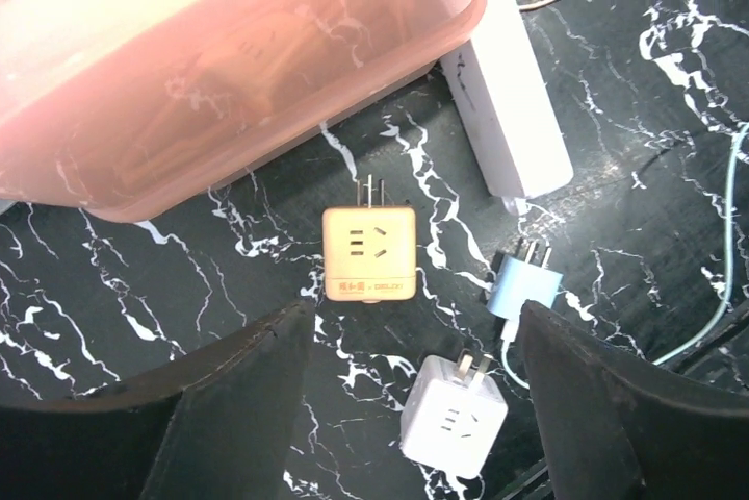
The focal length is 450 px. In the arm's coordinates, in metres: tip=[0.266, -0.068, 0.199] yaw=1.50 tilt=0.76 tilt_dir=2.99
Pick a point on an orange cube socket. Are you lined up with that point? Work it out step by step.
Orange cube socket: pixel (369, 253)
Where the gripper would land if lowered vertically: (401, 257)
Gap right in the image ≈ -0.019 m
Gap up in the image ≈ 0.003 m
Image right, in the arm's axes = (cos(yaw), sin(yaw)) = (cos(1.50), sin(1.50)) = (0.071, 0.997)
Image up, in the arm's axes = (-sin(yaw), cos(yaw)) = (-0.997, 0.071)
Move = gap right × image right + gap up × image up = -0.019 × (0.071, 0.997) + 0.003 × (-0.997, 0.071) = (-0.004, -0.019) m
New position = tip + move = (0.266, -0.068) + (-0.004, -0.019) = (0.262, -0.087) m
Length of the move = √((-0.004)² + (-0.019)²) = 0.019 m
Lined up (within 0.02 m)? 0.019 < 0.02, so yes
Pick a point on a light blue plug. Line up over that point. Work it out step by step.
Light blue plug: pixel (524, 285)
Where the gripper would land if lowered vertically: (401, 257)
Gap right in the image ≈ 0.087 m
Gap up in the image ≈ -0.025 m
Image right, in the arm's axes = (cos(yaw), sin(yaw)) = (cos(1.50), sin(1.50)) = (0.071, 0.997)
Image up, in the arm's axes = (-sin(yaw), cos(yaw)) = (-0.997, 0.071)
Move = gap right × image right + gap up × image up = 0.087 × (0.071, 0.997) + (-0.025) × (-0.997, 0.071) = (0.031, 0.085) m
New position = tip + move = (0.266, -0.068) + (0.031, 0.085) = (0.297, 0.017) m
Length of the move = √(0.031² + 0.085²) = 0.090 m
Lined up before the move (within 0.02 m)? 0.090 ≥ 0.02, so no
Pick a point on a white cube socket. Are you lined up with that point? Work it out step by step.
White cube socket: pixel (453, 417)
Where the gripper would land if lowered vertically: (401, 257)
Gap right in the image ≈ 0.033 m
Gap up in the image ≈ -0.106 m
Image right, in the arm's axes = (cos(yaw), sin(yaw)) = (cos(1.50), sin(1.50)) = (0.071, 0.997)
Image up, in the arm's axes = (-sin(yaw), cos(yaw)) = (-0.997, 0.071)
Move = gap right × image right + gap up × image up = 0.033 × (0.071, 0.997) + (-0.106) × (-0.997, 0.071) = (0.108, 0.025) m
New position = tip + move = (0.266, -0.068) + (0.108, 0.025) = (0.374, -0.043) m
Length of the move = √(0.108² + 0.025²) = 0.111 m
Lined up (within 0.02 m)? 0.111 ≥ 0.02, so no
